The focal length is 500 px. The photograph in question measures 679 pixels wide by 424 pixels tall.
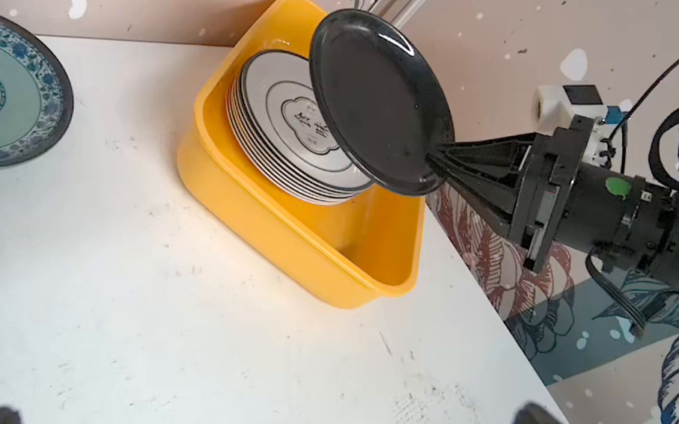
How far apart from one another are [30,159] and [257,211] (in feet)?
0.581

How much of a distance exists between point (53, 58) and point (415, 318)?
42.8 centimetres

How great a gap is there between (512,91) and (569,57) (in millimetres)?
74

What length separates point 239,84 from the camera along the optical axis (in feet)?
1.591

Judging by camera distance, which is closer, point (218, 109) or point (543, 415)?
point (543, 415)

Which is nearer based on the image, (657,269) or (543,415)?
(543,415)

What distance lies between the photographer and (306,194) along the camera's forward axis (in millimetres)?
499

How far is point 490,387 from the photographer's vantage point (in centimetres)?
59.5

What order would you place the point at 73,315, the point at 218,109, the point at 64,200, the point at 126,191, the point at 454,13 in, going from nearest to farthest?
the point at 73,315 → the point at 64,200 → the point at 126,191 → the point at 218,109 → the point at 454,13

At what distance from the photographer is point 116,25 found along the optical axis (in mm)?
479

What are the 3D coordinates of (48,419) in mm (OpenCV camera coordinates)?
(-172, 113, 290)

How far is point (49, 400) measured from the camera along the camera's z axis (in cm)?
29.4

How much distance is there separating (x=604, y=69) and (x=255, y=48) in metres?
0.400

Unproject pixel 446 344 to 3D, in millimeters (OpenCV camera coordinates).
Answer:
(107, 126, 581)

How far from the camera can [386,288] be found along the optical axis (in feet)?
1.435

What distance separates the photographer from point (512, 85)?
679 mm

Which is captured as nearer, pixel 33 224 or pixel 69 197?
pixel 33 224

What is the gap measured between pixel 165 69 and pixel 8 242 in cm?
24.9

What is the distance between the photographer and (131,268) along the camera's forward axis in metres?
0.370

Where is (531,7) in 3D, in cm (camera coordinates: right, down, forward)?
(23.4, -24.3, 64.7)

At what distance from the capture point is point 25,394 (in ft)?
0.939

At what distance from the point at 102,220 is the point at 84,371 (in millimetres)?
107

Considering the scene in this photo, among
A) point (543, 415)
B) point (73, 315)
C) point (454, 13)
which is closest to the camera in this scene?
point (543, 415)
